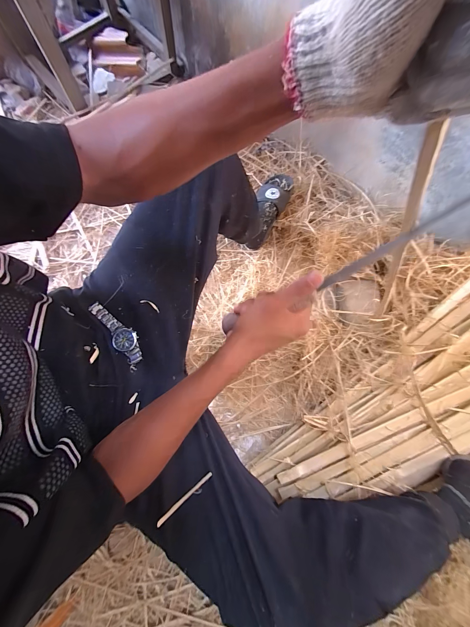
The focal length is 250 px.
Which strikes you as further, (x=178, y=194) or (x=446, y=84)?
(x=178, y=194)

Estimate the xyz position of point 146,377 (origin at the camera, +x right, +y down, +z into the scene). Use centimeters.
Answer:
(-14.5, 10.4, 40.5)

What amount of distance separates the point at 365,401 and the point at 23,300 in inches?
27.50

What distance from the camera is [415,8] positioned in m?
0.096

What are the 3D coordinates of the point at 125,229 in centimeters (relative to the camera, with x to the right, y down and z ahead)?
(-17.4, -13.4, 39.6)

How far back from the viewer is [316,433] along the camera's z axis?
60.5cm

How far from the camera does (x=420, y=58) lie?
0.116 m

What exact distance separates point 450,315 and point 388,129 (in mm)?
508

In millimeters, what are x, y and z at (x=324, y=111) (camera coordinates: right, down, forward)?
(57, -129, 158)

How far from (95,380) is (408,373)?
0.674m

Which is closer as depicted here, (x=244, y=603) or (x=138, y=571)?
(x=244, y=603)

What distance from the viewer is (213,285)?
32.11 inches

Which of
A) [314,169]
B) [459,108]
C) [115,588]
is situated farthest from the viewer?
[314,169]

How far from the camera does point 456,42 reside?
10.3 centimetres

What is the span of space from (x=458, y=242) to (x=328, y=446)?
0.653 metres

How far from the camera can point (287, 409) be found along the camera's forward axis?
69.4 centimetres

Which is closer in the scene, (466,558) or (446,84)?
(446,84)

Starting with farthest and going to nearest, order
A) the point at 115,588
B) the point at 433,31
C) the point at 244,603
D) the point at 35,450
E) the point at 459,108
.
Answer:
the point at 115,588 → the point at 244,603 → the point at 35,450 → the point at 459,108 → the point at 433,31

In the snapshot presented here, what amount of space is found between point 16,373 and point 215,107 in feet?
0.998

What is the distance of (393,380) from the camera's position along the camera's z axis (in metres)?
0.611

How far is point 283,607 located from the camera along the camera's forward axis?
30.6 centimetres

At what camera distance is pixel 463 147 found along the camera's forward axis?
21.66 inches

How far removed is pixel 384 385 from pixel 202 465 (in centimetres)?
48.9
